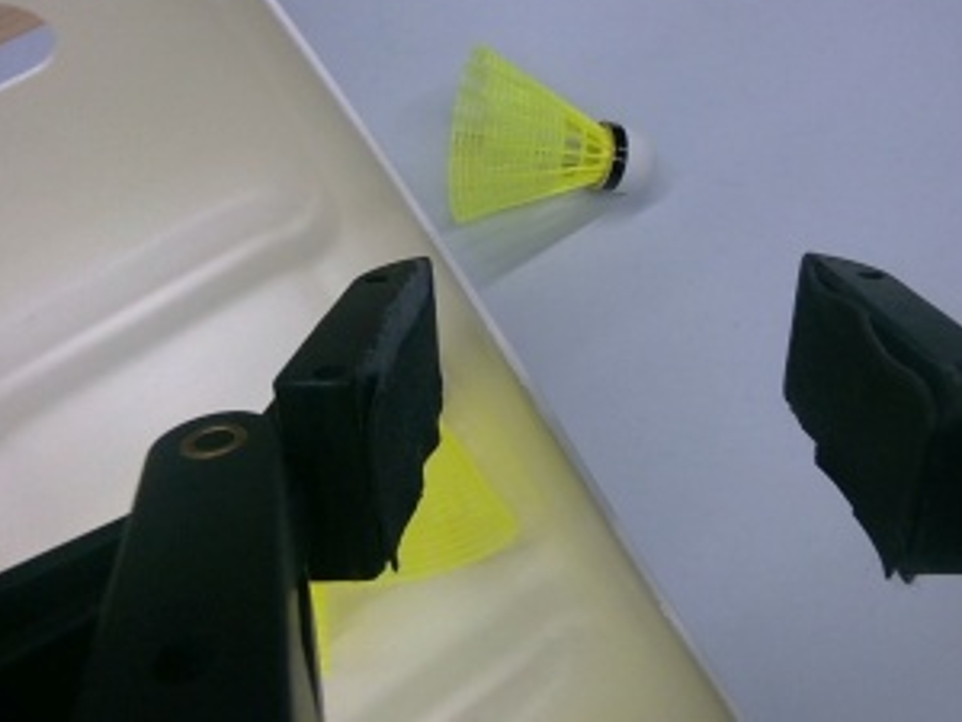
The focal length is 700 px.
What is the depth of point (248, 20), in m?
0.300
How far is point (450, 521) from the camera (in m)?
0.249
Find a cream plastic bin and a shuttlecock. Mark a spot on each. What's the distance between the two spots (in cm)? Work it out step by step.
Cream plastic bin: pixel (145, 206), depth ≈ 26.9 cm
Shuttlecock: pixel (537, 152), depth ≈ 24.8 cm
Offset in the image plane ≈ 15.4 cm
Depth offset = 26.9 - 24.8 = 2.1 cm
Total distance = √(offset in the image plane² + depth offset²) = √(15.4² + 2.1²) = 15.5 cm
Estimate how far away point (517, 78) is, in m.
0.246
